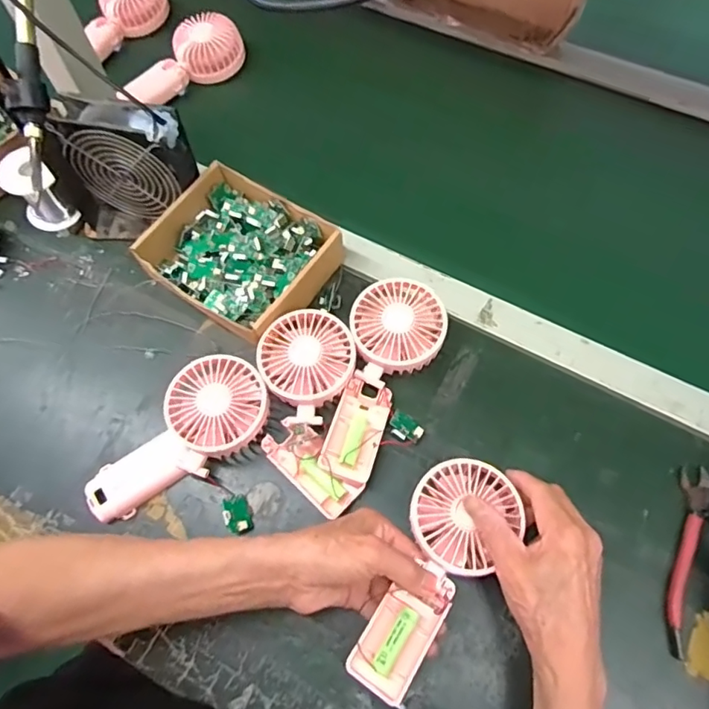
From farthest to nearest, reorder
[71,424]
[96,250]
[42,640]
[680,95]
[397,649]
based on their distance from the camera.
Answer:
1. [680,95]
2. [96,250]
3. [71,424]
4. [397,649]
5. [42,640]

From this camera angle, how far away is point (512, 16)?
2.260 feet

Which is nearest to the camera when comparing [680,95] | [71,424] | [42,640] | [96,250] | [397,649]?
[42,640]

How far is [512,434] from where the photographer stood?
0.491 metres

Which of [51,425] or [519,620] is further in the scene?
[51,425]

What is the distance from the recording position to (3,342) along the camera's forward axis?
1.764 feet

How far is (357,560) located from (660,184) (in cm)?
63.7

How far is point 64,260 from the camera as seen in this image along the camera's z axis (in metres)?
0.569

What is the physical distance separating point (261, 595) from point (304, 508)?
0.310ft

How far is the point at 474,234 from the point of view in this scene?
0.818m

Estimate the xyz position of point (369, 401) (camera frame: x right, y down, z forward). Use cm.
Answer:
(1.4, 4.4, 50.0)

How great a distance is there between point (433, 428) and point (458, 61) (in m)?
0.509

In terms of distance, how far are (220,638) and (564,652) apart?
258 millimetres

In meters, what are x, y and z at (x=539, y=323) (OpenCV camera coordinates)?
(0.183, -0.031, 0.529)

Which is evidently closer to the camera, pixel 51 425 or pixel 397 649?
pixel 397 649

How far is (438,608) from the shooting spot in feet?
1.341

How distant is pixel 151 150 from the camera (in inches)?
19.53

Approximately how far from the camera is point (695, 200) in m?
0.681

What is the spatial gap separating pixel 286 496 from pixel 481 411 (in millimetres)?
195

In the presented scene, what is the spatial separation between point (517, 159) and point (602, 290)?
0.221m

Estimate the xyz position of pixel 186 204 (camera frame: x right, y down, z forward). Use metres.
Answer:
(-0.171, -0.152, 0.542)

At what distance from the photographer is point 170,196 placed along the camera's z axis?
555 mm

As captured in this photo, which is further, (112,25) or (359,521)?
(112,25)
